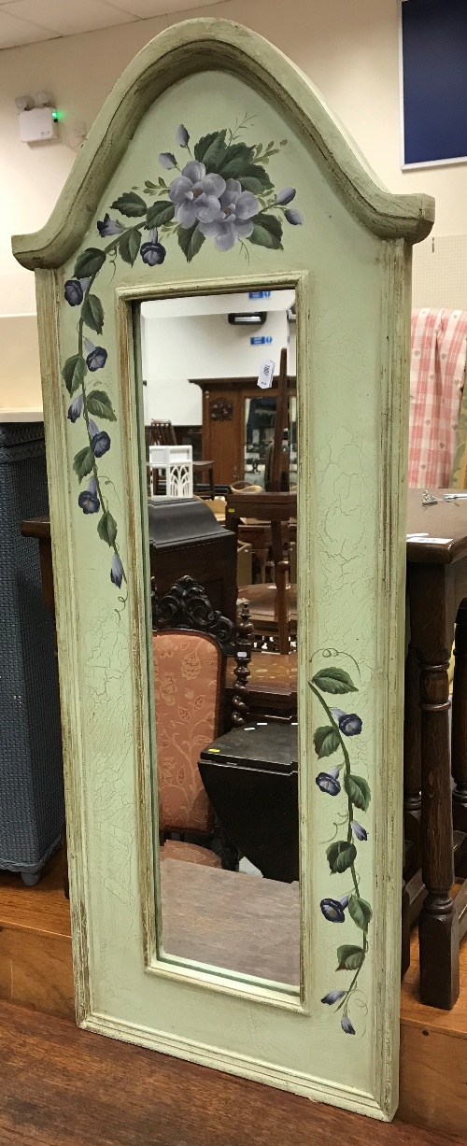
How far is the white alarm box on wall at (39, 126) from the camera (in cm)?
462.9
